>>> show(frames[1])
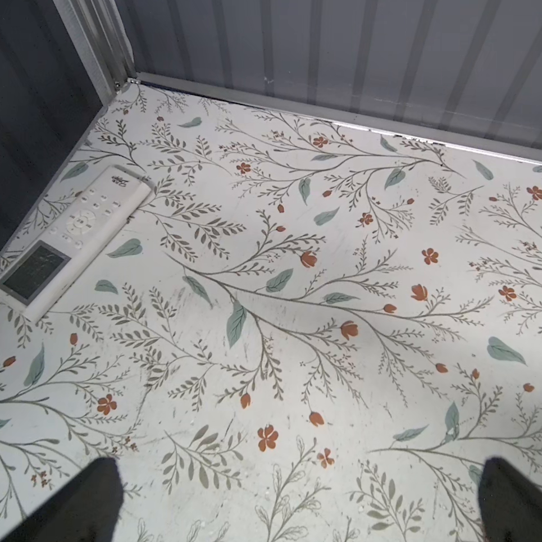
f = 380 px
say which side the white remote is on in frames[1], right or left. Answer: left
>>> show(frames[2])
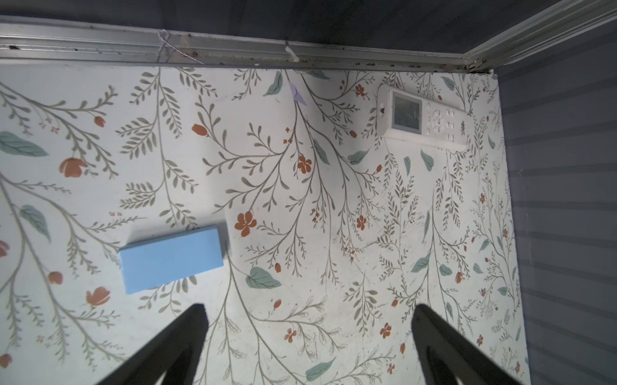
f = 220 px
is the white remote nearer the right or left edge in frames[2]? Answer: right
